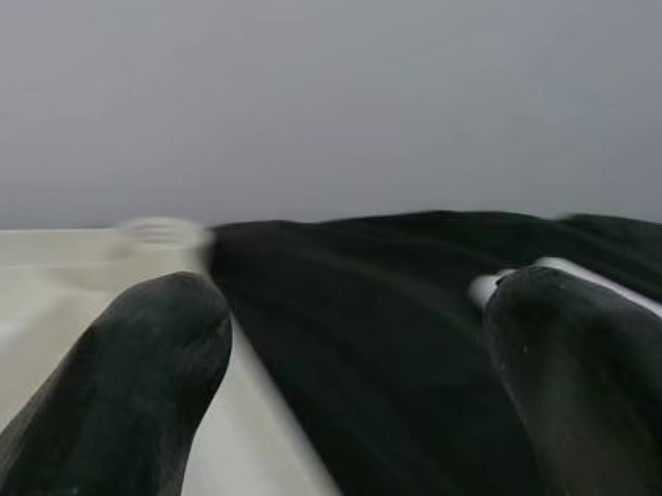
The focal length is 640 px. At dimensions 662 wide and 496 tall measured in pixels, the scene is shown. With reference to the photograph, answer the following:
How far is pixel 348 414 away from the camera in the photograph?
0.373 meters

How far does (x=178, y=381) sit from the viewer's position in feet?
0.243

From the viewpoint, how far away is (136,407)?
6.3 cm

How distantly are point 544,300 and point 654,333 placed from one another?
0.016 metres

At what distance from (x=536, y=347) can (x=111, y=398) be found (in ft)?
0.179

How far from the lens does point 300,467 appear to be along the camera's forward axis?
308 millimetres

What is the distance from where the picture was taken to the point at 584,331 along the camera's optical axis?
0.076 metres

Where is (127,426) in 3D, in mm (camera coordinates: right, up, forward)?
(-20, -17, 61)

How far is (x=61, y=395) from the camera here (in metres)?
0.063

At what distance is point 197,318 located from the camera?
0.084m

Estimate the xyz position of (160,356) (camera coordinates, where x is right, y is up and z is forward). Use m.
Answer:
(-0.020, -0.013, 0.072)

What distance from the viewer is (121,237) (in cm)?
51.2

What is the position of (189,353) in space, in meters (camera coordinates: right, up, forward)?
(-0.018, -0.013, 0.079)

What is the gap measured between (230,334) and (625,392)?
0.178 feet

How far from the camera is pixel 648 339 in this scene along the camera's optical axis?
0.071 metres
